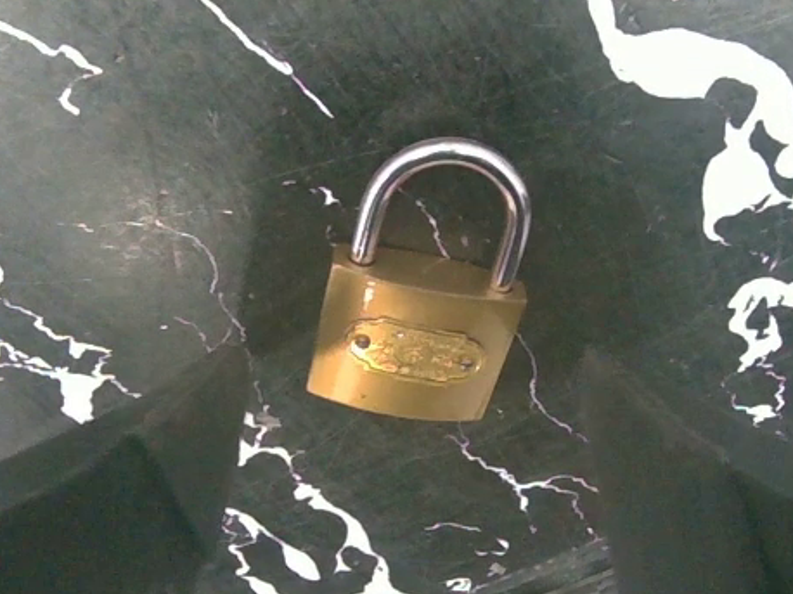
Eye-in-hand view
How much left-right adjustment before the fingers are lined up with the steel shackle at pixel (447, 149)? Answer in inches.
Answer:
0.5 in to the right.
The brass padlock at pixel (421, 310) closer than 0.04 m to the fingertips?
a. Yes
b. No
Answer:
a. Yes
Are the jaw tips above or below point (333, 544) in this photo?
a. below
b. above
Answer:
b. above
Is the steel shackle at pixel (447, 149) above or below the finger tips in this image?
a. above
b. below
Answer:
a. above
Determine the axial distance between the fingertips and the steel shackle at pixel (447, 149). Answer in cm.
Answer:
1.7 cm.
